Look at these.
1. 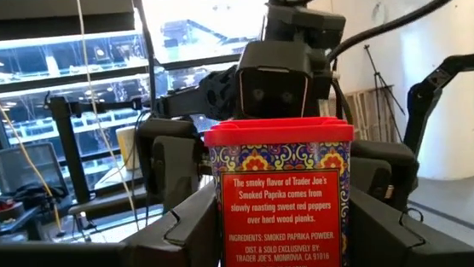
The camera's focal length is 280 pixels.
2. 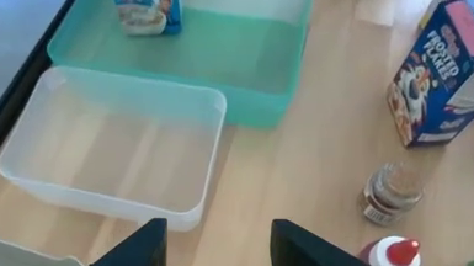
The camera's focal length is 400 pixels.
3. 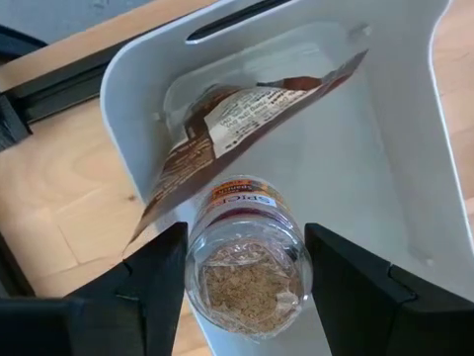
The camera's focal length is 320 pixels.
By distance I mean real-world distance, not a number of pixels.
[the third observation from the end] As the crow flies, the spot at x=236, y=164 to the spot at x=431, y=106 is 0.8 m.
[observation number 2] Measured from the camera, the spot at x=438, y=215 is 0.4 m away.
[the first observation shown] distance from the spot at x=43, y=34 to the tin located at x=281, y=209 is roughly 3.2 m
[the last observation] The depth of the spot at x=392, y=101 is 0.2 m.
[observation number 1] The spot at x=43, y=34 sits 2.6 m from the camera.
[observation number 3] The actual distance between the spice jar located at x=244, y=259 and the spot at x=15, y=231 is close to 0.2 m.
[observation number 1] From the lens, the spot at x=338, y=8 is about 3.2 m away.
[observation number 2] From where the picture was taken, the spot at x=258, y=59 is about 0.5 m away.
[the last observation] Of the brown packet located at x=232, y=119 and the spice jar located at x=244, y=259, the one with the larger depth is the brown packet.
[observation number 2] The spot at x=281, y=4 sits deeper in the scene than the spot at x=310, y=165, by 0.1 m.
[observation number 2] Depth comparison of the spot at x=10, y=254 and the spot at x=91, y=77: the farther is the spot at x=91, y=77.
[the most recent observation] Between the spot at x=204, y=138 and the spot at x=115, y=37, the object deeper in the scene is the spot at x=115, y=37.
